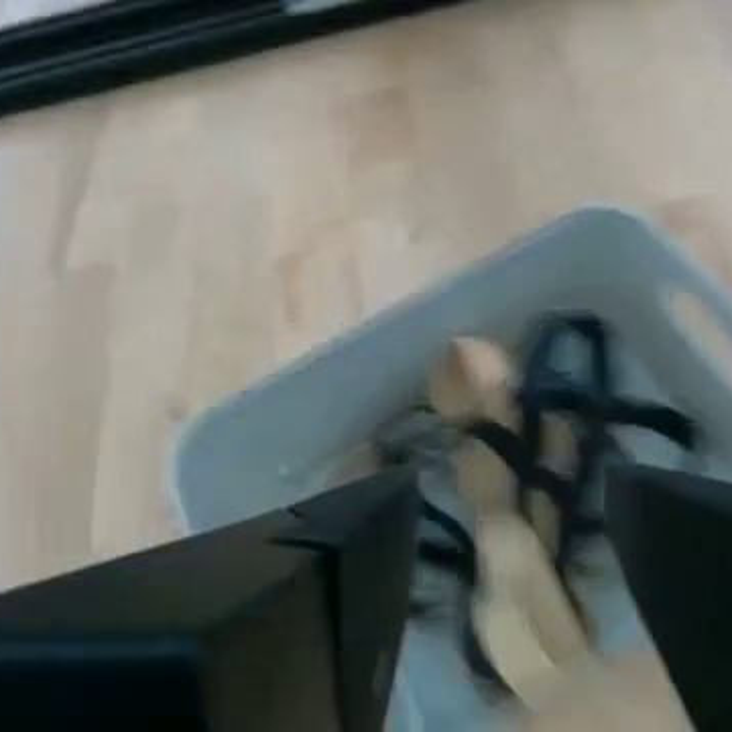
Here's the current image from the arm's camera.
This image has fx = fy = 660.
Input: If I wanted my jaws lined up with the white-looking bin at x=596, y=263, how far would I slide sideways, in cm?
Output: 4.7 centimeters to the right
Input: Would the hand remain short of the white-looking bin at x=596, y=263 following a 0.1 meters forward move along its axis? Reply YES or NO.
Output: YES
